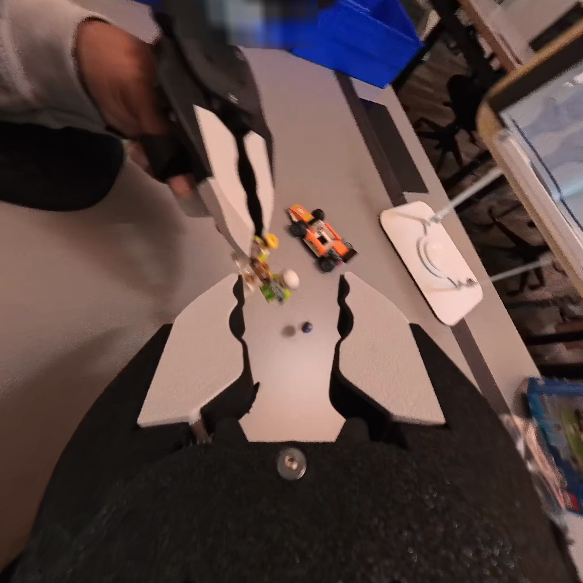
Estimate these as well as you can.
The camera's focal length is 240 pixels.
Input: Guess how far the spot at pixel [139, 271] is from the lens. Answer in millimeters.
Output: 246 millimeters.
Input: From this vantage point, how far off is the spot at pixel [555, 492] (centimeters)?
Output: 34.4 centimeters.
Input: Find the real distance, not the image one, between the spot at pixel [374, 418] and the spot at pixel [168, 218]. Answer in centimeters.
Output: 29.1 centimeters.
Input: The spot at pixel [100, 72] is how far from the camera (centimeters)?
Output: 15.8 centimeters.
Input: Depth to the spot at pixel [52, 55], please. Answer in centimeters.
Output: 16.0 centimeters.
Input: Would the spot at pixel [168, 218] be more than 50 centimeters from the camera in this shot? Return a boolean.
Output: False
